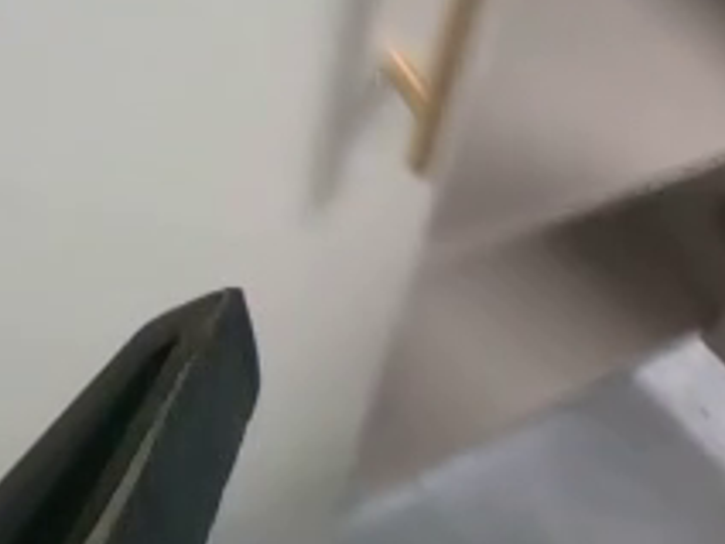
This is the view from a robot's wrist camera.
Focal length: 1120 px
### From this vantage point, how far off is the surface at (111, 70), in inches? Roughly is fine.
roughly 12 inches

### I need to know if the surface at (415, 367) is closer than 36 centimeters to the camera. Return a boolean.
false

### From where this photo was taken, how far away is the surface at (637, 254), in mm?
roughly 901 millimeters

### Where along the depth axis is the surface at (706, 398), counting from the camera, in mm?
roughly 984 millimeters

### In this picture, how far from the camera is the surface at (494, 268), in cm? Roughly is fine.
roughly 87 centimeters

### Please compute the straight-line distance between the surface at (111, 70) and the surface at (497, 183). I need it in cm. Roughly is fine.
roughly 29 centimeters

